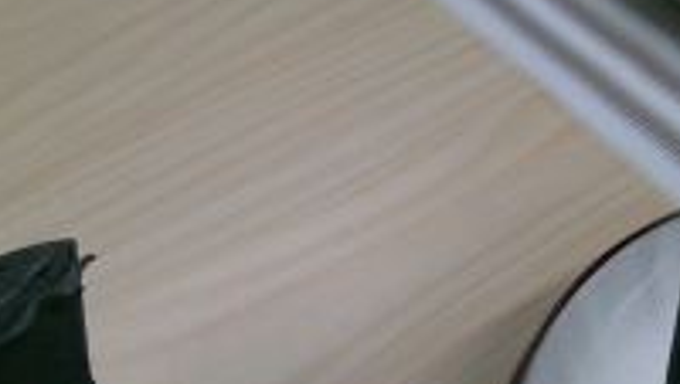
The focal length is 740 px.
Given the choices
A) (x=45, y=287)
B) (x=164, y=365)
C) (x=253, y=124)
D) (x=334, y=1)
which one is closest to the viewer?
(x=45, y=287)

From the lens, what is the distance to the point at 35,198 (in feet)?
0.69

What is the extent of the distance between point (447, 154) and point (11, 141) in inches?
5.31

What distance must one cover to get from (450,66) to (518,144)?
0.04 metres

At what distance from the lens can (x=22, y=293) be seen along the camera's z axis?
78 millimetres

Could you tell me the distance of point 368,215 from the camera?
21.7 cm

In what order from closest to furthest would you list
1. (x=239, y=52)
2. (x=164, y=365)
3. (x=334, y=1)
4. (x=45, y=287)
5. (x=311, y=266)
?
(x=45, y=287) < (x=164, y=365) < (x=311, y=266) < (x=239, y=52) < (x=334, y=1)

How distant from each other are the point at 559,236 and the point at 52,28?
182 mm

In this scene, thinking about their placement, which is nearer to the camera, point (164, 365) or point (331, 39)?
point (164, 365)

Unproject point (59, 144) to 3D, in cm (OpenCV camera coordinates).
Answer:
(-8.6, -1.5, 22.4)

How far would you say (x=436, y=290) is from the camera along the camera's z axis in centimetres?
20.3

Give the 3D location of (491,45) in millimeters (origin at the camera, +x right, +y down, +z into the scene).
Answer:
(54, -52, 269)

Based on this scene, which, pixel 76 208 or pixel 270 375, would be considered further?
pixel 76 208

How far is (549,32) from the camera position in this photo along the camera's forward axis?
27.6cm

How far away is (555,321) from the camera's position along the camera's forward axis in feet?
0.51

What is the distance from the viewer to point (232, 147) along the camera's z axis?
229mm

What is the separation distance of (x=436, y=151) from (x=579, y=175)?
0.147 feet

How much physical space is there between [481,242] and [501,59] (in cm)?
8.0

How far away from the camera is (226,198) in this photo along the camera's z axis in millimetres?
217

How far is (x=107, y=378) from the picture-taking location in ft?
0.59

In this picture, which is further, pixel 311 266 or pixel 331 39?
pixel 331 39

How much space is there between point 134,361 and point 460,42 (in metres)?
0.16

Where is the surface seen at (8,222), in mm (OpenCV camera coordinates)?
(-94, 9, 204)
